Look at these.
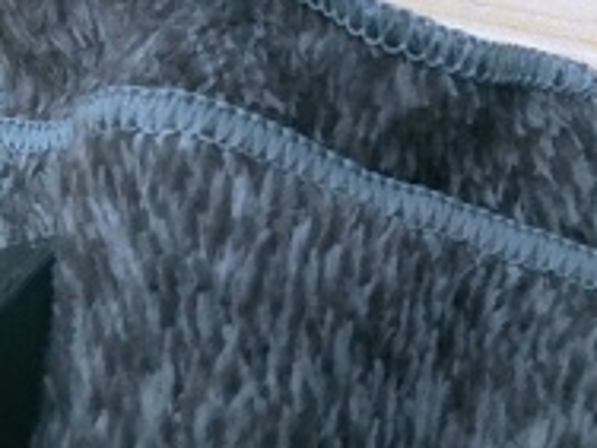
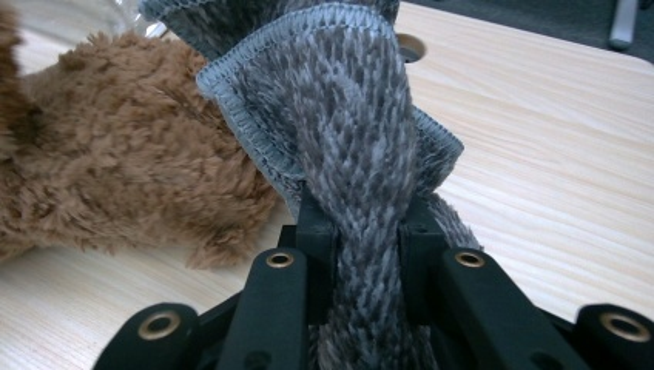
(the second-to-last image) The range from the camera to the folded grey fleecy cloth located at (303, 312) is 6 cm.
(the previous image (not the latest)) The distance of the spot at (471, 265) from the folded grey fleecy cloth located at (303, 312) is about 2 cm.
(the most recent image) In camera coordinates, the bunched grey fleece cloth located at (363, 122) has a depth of 8 cm.
